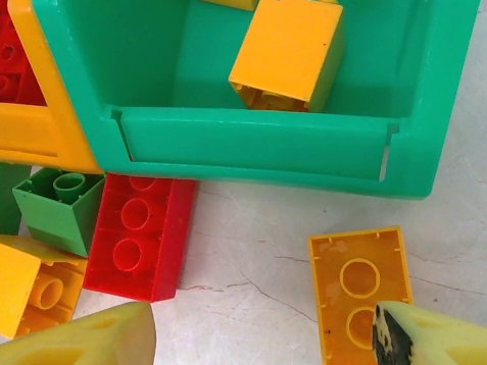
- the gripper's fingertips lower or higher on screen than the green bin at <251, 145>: lower
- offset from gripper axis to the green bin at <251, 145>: left 0.3 centimetres and up 2.1 centimetres
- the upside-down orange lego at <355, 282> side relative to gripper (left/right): right
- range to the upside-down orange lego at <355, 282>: 13.6 centimetres
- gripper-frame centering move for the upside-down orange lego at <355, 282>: right 3.2 centimetres and down 2.1 centimetres
